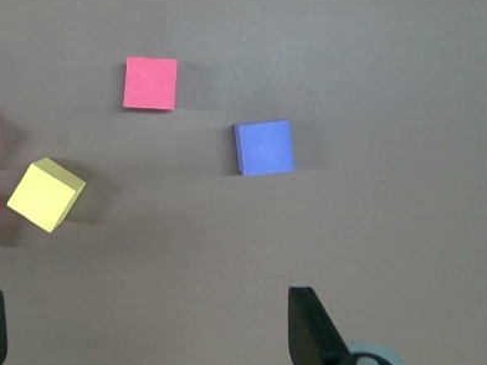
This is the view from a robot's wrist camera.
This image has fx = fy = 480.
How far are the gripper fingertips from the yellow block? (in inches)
16.9 inches

